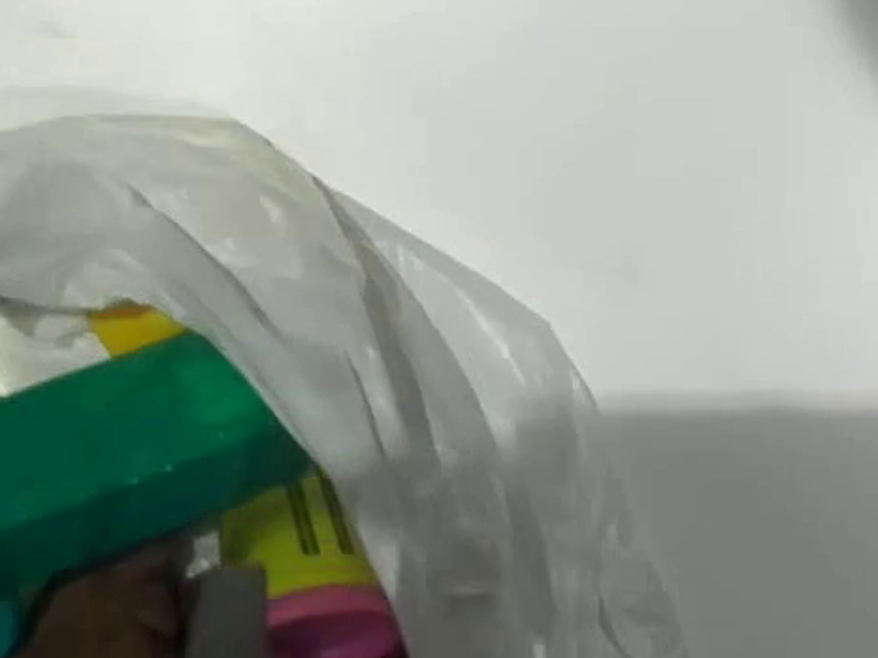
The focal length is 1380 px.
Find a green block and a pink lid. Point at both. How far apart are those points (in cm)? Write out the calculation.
Green block: pixel (89, 464), depth ≈ 32.3 cm
Pink lid: pixel (332, 634), depth ≈ 36.6 cm
Offset across the image ≈ 7.3 cm
Depth offset = 36.6 - 32.3 = 4.3 cm
Total distance = √(offset across the image² + depth offset²) = √(7.3² + 4.3²) = 8.5 cm
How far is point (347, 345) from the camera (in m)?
0.352
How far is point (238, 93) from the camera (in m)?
0.379
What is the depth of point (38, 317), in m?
0.392
